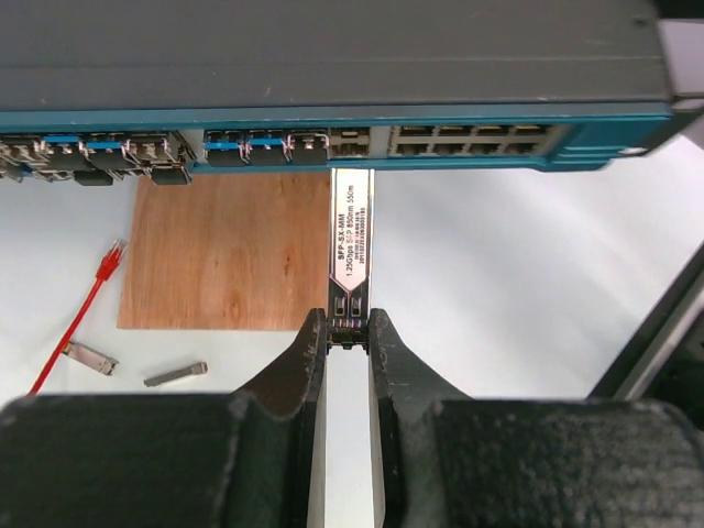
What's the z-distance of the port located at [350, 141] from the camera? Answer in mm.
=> around 158 millimeters
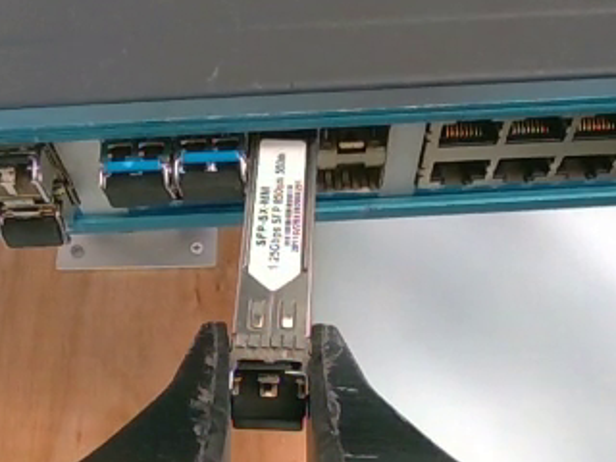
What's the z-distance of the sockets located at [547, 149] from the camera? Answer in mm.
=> around 160 millimeters
